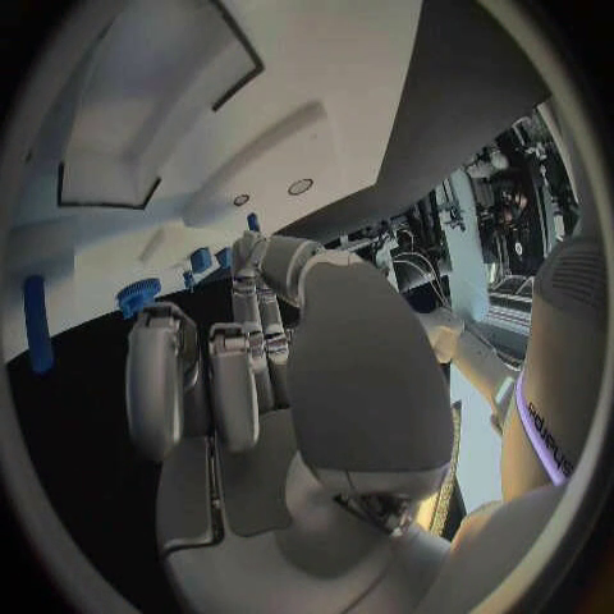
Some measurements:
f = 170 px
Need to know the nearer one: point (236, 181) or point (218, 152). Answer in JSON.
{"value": "point (218, 152)"}
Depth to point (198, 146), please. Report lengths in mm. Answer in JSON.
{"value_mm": 59}
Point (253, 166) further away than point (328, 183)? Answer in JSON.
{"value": false}
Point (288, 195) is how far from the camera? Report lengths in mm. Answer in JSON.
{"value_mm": 145}
